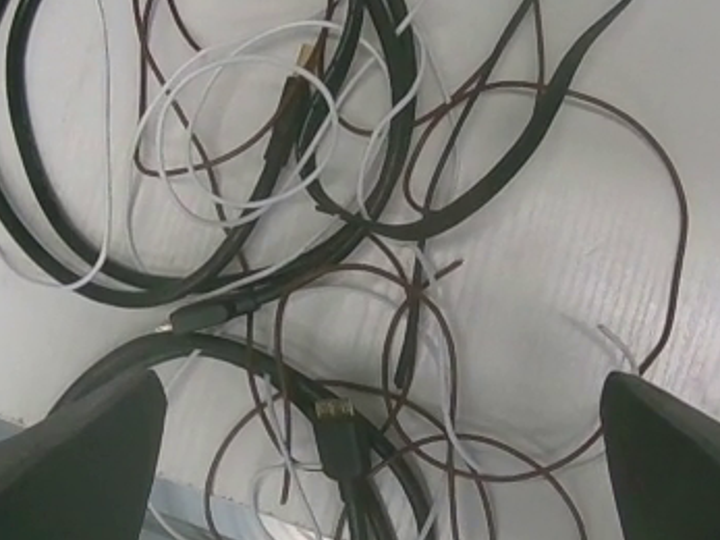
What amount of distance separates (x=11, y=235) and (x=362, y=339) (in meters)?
0.13

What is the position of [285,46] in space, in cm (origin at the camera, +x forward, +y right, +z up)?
(27.7, -2.5, 7.5)

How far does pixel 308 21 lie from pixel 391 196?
6.5 centimetres

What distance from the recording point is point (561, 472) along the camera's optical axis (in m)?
0.25

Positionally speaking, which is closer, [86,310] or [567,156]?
[567,156]

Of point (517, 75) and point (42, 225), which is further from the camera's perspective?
point (42, 225)

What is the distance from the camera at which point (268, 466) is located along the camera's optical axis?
270 millimetres

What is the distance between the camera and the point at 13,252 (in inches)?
11.40

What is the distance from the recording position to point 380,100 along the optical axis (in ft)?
0.89

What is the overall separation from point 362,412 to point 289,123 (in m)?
0.10

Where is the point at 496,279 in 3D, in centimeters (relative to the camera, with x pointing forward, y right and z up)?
(26.1, 4.4, -0.3)

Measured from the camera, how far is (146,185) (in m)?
0.28

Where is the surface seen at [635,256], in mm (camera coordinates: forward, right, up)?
(254, 87, 4)

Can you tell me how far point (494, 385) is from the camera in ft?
0.85

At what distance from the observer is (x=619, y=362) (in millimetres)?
253

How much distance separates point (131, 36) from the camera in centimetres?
28.7

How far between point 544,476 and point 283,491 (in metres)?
0.08

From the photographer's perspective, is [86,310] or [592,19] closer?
[592,19]

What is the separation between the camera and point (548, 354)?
25.6 cm

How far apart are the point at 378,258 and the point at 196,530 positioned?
0.368ft

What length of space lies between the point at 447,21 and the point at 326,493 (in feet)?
0.53
